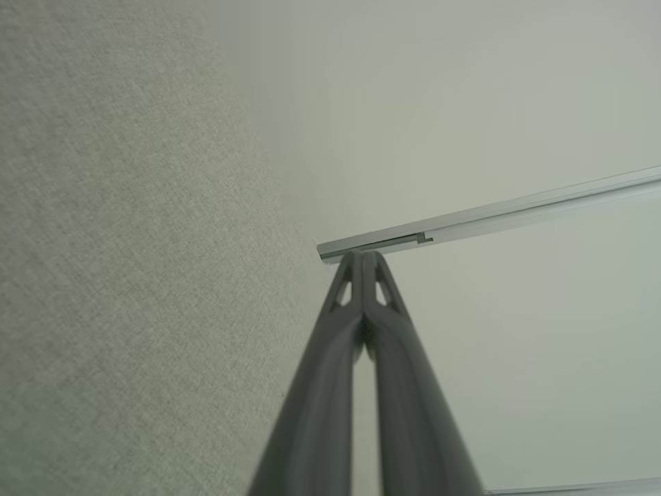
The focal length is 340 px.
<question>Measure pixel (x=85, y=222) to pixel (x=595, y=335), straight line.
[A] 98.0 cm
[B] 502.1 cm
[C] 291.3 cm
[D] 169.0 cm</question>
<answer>[A] 98.0 cm</answer>
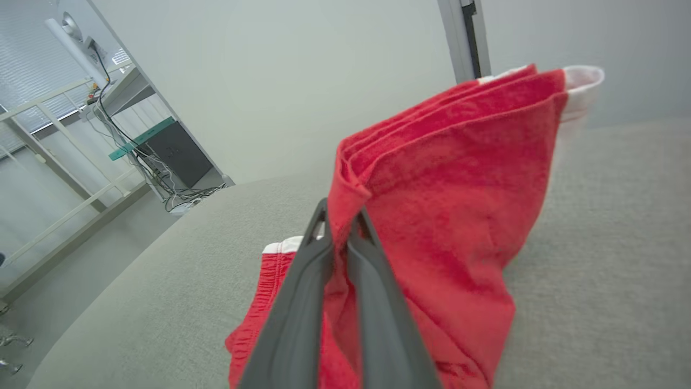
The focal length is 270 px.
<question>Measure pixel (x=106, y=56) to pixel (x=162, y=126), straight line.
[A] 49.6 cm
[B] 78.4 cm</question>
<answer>[B] 78.4 cm</answer>
